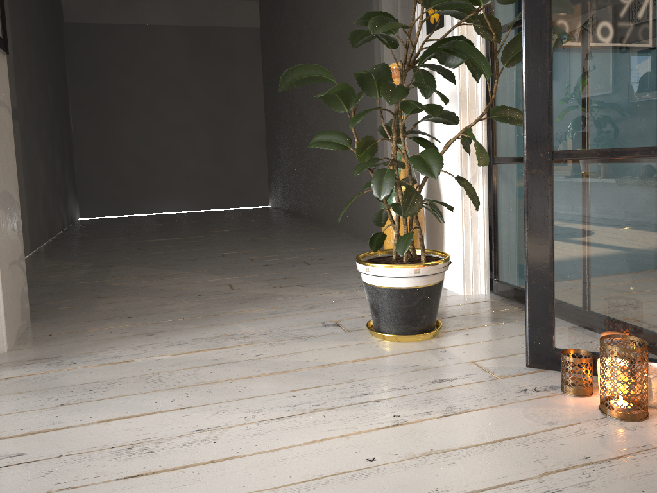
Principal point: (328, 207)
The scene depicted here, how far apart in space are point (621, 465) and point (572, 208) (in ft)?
2.32

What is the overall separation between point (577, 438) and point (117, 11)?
7953 mm

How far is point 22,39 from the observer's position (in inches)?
193

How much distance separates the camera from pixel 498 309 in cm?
244

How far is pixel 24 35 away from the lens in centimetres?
503

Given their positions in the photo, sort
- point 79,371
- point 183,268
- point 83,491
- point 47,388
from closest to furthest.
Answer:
point 83,491
point 47,388
point 79,371
point 183,268

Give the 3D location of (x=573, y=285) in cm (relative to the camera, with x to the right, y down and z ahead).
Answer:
(72, 23, 167)

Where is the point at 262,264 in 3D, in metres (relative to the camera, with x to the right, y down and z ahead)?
(-0.44, 0.37, 3.76)

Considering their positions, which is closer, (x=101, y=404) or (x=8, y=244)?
(x=101, y=404)

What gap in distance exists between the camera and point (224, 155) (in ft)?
27.2

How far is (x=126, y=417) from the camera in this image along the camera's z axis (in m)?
1.55

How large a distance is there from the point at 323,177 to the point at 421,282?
371cm

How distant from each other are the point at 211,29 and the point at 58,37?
204 centimetres

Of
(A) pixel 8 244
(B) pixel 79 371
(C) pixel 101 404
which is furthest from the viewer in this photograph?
(A) pixel 8 244

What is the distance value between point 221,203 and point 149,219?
1319mm

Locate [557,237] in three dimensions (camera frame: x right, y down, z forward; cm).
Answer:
(68, 9, 168)

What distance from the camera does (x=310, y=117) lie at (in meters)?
6.01

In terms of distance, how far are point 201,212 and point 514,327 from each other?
6.19 m

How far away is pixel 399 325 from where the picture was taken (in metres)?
2.08

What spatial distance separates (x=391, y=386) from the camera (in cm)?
168

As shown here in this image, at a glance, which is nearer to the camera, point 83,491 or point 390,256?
point 83,491

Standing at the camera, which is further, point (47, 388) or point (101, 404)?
point (47, 388)

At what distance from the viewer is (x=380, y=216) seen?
2357mm
